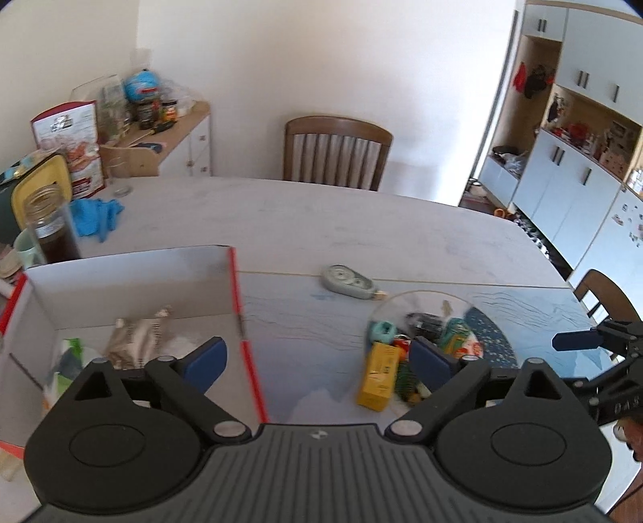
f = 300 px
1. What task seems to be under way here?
Probably sorting small items between a plate and a box
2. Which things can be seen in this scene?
A table, wooden chairs, an open box with packets in it, a plate of small items, a grey handheld object, a jar, a blue glove and white cabinets.
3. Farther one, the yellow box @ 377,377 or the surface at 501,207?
surface at 501,207
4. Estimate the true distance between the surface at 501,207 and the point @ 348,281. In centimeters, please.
276.4
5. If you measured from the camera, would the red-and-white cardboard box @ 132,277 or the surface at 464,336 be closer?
red-and-white cardboard box @ 132,277
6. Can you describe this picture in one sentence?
A black gripper is held over a pale table in a home, with an open white box with red edges on the left and a plate of small items on the right.
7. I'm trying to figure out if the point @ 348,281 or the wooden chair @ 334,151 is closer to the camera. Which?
point @ 348,281
